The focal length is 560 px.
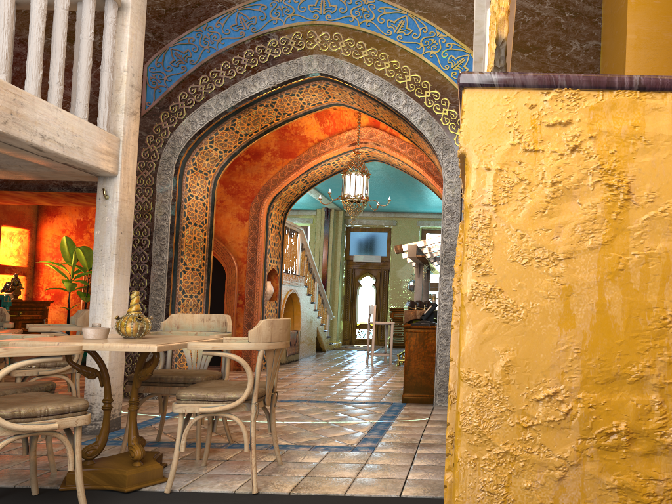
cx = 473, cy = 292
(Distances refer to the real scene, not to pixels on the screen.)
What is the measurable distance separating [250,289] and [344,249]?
26.4 ft

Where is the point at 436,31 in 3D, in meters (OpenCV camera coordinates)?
(-0.53, -3.52, 7.56)

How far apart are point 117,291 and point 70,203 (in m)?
4.13

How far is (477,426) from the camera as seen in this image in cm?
163

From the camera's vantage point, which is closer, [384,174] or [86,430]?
[86,430]

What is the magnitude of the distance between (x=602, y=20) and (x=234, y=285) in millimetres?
7796

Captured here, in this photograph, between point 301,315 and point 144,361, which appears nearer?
point 144,361

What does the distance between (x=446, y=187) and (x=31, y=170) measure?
172 inches

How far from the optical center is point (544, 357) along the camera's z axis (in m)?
1.64

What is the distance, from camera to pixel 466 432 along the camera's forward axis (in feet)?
5.37

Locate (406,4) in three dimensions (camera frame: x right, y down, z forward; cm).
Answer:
(-94, -390, 758)

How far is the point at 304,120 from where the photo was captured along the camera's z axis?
10.5m

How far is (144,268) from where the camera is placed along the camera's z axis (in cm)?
747

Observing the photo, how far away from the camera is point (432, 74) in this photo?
7553mm

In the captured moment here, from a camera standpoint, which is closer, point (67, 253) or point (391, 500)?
point (391, 500)

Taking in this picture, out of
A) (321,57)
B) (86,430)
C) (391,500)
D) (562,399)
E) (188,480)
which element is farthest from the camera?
(321,57)

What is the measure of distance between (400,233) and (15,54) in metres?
11.7

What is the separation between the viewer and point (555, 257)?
1648 millimetres

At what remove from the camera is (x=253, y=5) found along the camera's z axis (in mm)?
7570

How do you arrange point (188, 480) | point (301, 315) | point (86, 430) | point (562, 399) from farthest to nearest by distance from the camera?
point (301, 315) > point (86, 430) > point (188, 480) > point (562, 399)

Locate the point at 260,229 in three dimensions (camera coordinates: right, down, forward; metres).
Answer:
(-4.02, -1.19, 10.62)

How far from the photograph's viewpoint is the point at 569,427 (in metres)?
1.64

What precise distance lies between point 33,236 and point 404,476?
10470 millimetres
